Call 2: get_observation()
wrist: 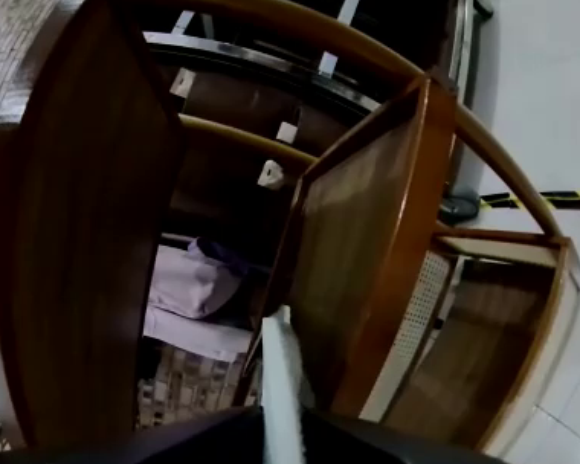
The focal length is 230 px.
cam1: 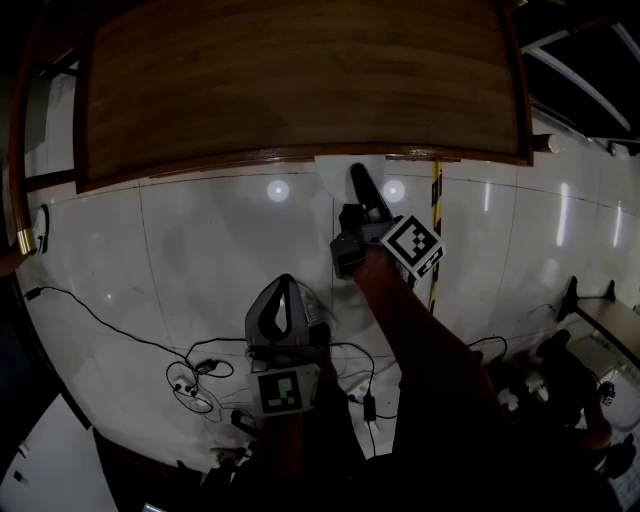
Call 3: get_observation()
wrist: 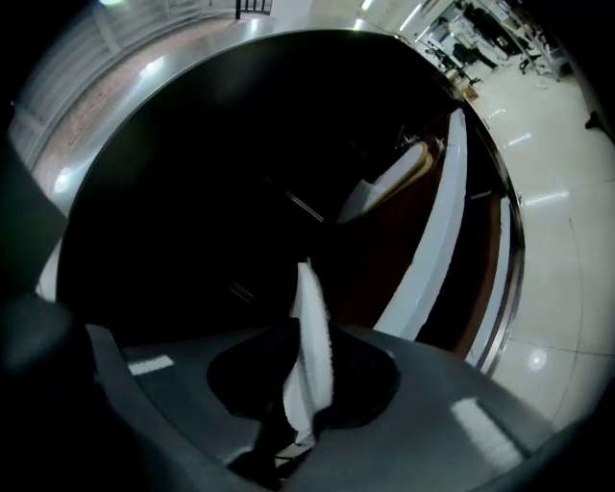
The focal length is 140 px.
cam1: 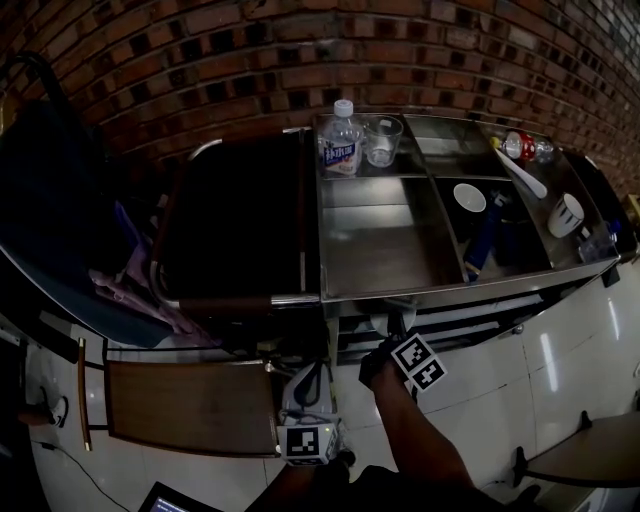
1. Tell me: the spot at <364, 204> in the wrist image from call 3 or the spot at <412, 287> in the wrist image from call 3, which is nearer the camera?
spot at <412, 287> in the wrist image from call 3
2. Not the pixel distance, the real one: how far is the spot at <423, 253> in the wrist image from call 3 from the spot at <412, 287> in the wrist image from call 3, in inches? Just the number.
1.3
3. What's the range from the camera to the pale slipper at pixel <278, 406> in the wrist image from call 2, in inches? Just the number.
3.2
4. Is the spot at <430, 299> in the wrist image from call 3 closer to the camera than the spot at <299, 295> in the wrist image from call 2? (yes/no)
Yes
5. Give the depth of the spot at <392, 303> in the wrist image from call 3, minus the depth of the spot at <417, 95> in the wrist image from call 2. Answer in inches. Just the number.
-1.2
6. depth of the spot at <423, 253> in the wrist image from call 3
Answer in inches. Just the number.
4.4
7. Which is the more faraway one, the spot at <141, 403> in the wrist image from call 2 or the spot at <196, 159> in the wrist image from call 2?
spot at <141, 403> in the wrist image from call 2
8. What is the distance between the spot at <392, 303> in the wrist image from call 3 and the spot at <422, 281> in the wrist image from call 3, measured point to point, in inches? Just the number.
1.3
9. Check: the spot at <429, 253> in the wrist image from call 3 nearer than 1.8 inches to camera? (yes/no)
No
